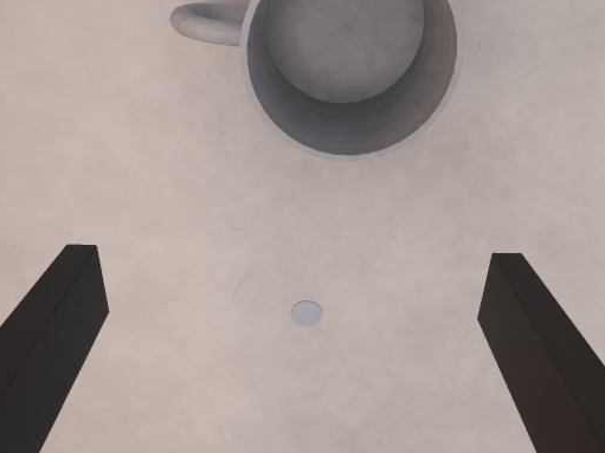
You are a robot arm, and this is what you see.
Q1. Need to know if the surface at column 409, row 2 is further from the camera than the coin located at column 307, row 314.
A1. no

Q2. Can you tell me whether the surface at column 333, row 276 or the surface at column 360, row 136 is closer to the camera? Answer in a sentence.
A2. In this photo, of the surface at column 333, row 276 and the surface at column 360, row 136, the one closer to the camera is the surface at column 360, row 136.

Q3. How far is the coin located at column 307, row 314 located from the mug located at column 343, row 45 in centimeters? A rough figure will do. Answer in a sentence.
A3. Going straight from the coin located at column 307, row 314 to the mug located at column 343, row 45 covers 19 cm.

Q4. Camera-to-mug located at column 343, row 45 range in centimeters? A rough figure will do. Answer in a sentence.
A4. The mug located at column 343, row 45 appears at a camera distance of 29 cm.

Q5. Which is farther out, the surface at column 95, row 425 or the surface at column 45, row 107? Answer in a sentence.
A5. Measured from the camera, the farther of the surface at column 95, row 425 and the surface at column 45, row 107 is the surface at column 95, row 425.

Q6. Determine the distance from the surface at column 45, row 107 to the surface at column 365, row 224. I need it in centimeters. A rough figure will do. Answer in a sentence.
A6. In the real scene, the surface at column 45, row 107 and the surface at column 365, row 224 are separated by 21 cm, point to point.

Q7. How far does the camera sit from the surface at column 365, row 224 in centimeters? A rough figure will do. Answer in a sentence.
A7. The distance from the camera to the surface at column 365, row 224 is 35 cm.

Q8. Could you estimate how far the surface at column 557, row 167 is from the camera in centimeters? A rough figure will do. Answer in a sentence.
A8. Seen from the camera, the surface at column 557, row 167 lies at a depth of 33 cm.

